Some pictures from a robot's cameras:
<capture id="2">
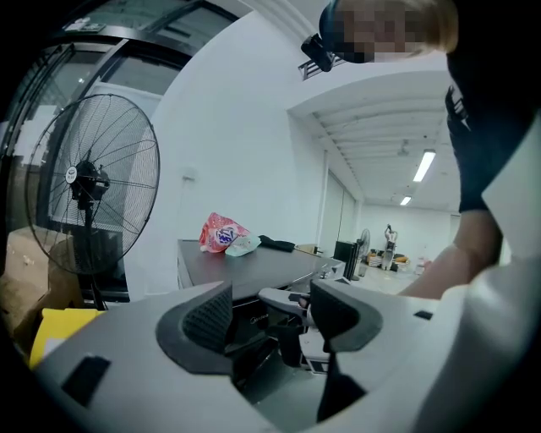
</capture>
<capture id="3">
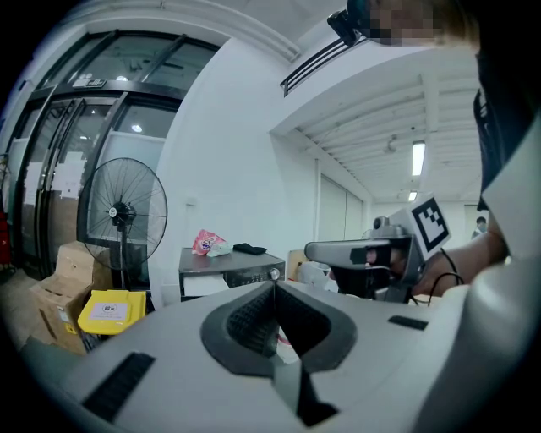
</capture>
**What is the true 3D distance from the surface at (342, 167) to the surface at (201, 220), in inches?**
131

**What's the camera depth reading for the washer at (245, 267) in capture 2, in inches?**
15

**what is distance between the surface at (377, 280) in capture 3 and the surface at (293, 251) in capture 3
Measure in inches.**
73

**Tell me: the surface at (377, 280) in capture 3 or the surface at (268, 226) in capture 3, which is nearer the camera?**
surface at (377, 280) in capture 3

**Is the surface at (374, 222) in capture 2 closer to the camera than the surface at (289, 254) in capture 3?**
no

